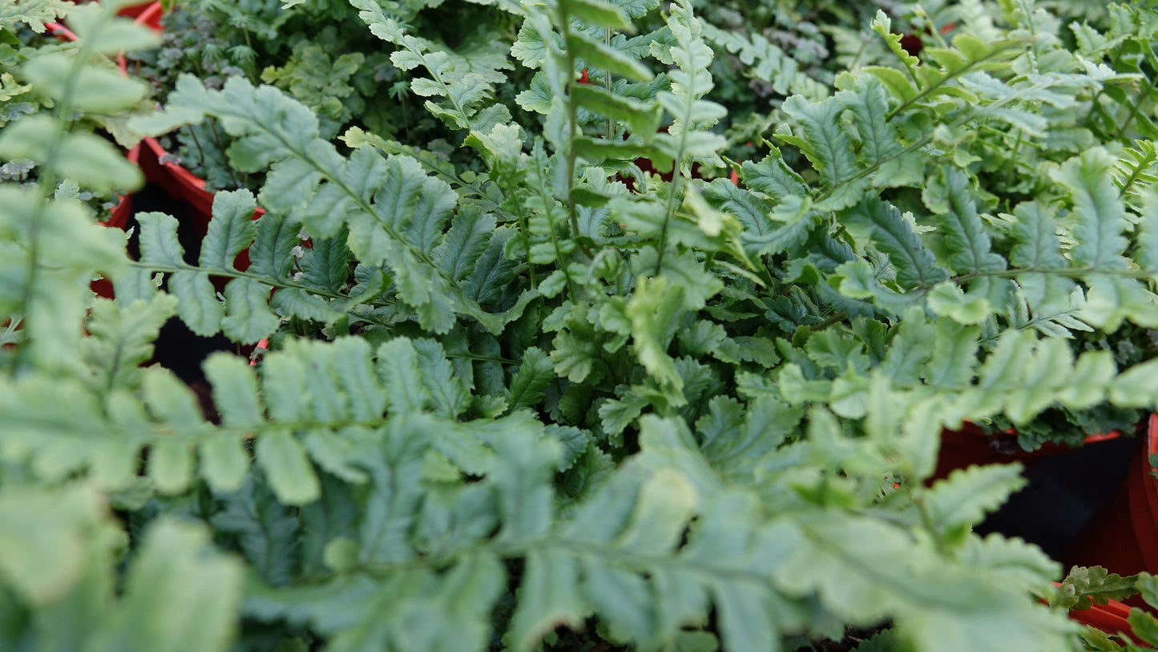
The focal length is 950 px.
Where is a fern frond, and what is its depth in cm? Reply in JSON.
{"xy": [343, 195], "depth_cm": 34.4}
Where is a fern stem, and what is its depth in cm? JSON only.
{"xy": [249, 277], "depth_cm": 35.9}
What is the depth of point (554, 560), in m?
0.26
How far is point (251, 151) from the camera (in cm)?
32.5
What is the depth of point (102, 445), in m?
0.25
